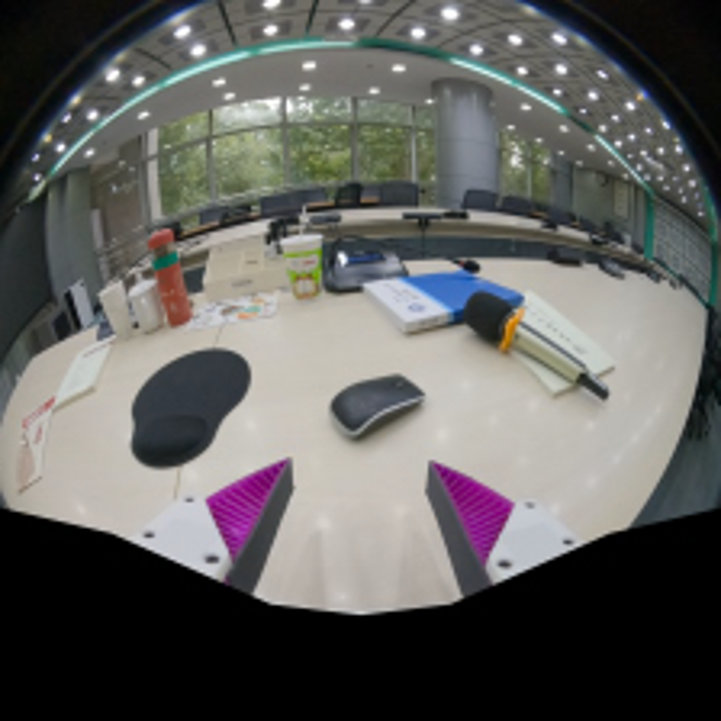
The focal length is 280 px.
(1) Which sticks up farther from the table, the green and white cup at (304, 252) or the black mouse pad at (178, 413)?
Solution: the green and white cup
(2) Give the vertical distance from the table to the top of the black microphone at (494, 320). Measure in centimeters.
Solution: 6.8 centimeters
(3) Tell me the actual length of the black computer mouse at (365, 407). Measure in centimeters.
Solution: 9.8 centimeters
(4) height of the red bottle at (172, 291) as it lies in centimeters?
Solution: 21.2 centimeters
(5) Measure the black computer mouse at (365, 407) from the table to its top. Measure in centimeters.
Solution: 2.8 centimeters
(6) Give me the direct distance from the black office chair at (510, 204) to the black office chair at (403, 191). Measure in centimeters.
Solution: 183.0 centimeters
